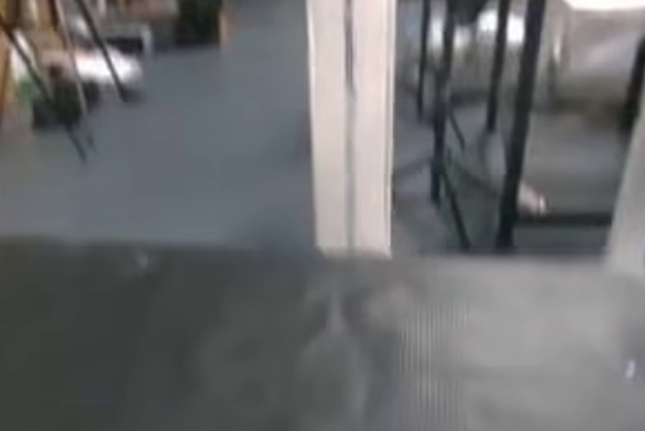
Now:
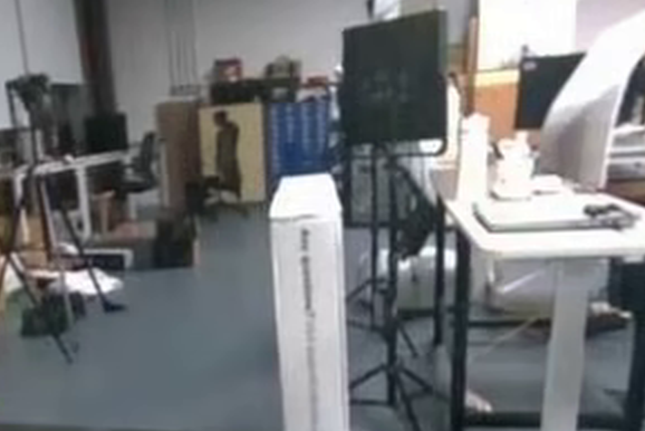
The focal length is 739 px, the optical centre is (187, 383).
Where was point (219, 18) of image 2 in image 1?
out of view
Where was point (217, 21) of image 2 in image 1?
out of view
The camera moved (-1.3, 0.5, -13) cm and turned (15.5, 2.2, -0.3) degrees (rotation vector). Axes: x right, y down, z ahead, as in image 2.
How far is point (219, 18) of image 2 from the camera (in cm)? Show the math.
Match in image 1: out of view, so can't triangulate
Depth ≈ 624.9 cm
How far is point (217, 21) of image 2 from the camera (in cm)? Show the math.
Match in image 1: out of view, so can't triangulate
Depth ≈ 625.8 cm
